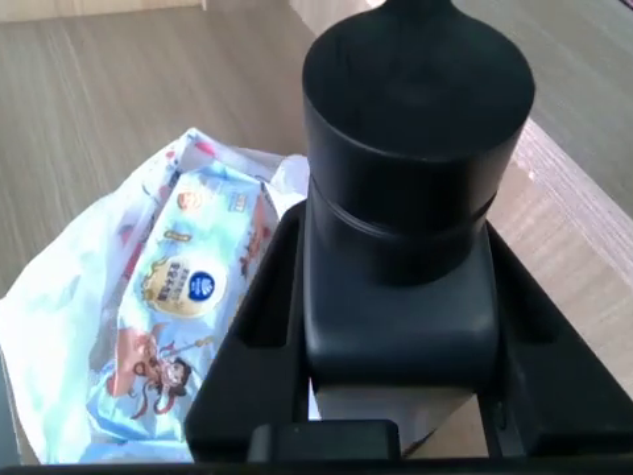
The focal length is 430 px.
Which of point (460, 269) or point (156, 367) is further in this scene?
point (156, 367)

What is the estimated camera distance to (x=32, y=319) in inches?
11.75

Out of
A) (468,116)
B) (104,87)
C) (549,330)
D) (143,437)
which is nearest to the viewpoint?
(468,116)

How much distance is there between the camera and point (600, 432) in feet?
0.206

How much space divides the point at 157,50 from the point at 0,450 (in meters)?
0.861

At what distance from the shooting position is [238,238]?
0.343 metres

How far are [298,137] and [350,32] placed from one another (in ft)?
1.650

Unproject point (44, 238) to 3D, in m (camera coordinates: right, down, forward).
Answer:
(-0.258, 0.001, 0.421)

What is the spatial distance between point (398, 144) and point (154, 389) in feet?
0.875

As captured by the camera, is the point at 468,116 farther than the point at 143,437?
No

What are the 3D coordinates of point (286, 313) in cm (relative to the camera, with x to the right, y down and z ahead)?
(-0.6, 1.6, 9.1)

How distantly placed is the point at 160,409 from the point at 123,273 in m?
0.115

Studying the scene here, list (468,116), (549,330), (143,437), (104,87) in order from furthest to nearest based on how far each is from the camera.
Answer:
(104,87) → (143,437) → (549,330) → (468,116)

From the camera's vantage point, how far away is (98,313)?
12.43 inches

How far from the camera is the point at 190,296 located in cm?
31.2

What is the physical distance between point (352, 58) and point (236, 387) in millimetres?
57

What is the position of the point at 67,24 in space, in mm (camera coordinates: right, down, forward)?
(-336, -289, 596)

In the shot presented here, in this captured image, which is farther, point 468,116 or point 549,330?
point 549,330

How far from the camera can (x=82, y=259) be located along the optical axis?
318 mm

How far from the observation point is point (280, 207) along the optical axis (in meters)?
0.328

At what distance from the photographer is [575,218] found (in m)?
0.222

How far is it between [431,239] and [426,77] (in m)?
0.025

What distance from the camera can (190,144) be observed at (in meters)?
0.418
